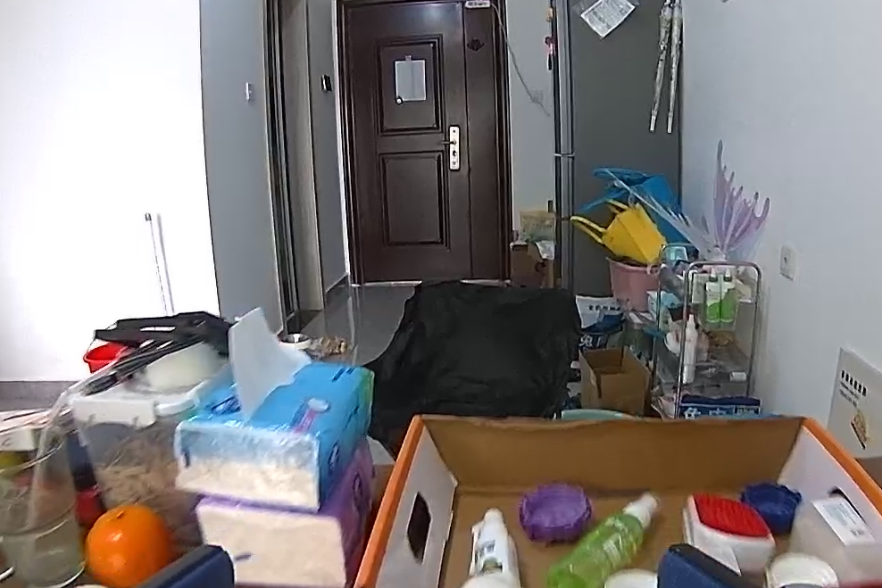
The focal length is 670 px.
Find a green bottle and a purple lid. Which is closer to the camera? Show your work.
Green bottle: at (607, 550), depth: about 41.3 cm
Purple lid: at (557, 514), depth: about 47.3 cm
Depths: 41.3 < 47.3
Closer to the camera: green bottle
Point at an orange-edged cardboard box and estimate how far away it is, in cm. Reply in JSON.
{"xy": [458, 469], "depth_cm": 53.8}
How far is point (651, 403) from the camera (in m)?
2.196
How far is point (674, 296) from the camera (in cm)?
209.9
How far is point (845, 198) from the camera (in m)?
1.319
